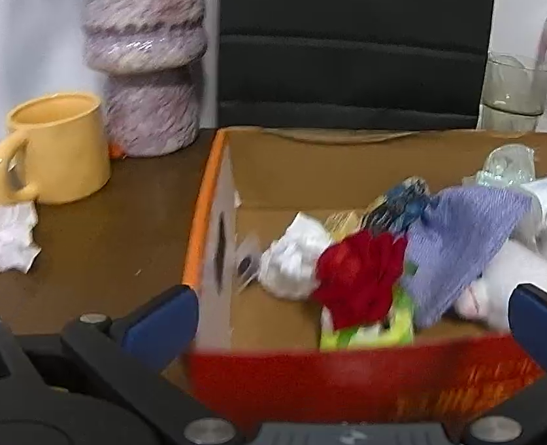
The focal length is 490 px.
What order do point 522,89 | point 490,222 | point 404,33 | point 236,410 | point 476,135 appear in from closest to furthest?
point 236,410, point 490,222, point 476,135, point 404,33, point 522,89

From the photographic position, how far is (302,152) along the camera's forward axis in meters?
0.380

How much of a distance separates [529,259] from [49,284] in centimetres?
31.5

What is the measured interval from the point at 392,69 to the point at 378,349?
1.033 feet

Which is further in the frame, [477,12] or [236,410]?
[477,12]

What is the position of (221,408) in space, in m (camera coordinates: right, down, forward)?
(-0.025, 0.080, 0.201)

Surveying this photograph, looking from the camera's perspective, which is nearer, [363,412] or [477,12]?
[363,412]

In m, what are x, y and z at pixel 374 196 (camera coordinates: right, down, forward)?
(0.084, -0.021, 0.400)

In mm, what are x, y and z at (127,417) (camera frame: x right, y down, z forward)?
(-22, 28, 65)

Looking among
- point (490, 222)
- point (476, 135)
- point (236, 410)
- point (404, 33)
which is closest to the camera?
point (236, 410)

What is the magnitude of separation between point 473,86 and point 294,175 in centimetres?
19.2

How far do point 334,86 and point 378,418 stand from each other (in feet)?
1.035

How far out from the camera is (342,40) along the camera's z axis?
1.367 feet

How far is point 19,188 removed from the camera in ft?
1.349

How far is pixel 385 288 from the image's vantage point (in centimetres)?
23.3

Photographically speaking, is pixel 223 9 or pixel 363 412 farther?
pixel 223 9

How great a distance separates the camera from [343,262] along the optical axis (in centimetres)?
24.2

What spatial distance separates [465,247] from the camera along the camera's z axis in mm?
274

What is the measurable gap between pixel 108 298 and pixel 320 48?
0.919ft

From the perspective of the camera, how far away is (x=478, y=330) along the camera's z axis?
0.862 ft

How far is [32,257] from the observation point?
1.087 ft

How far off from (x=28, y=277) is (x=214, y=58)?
31.7 cm

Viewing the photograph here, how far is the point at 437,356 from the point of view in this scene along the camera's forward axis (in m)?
0.184
